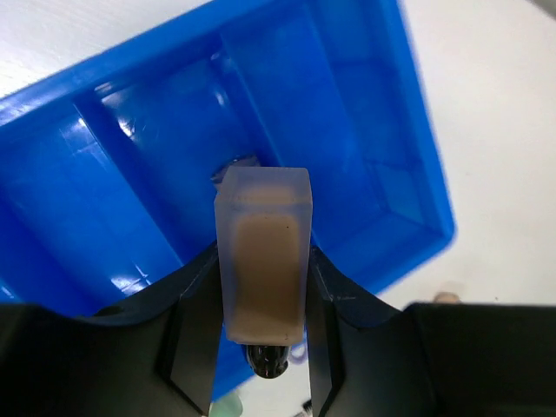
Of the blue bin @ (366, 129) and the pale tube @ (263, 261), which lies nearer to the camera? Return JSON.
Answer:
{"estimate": "pale tube"}
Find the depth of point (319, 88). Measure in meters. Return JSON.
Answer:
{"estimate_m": 0.261}
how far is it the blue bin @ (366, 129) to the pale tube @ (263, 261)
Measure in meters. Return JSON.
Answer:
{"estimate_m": 0.173}
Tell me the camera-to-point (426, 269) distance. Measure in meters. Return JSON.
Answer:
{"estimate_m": 0.354}
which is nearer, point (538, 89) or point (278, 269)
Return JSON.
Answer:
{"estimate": "point (278, 269)"}
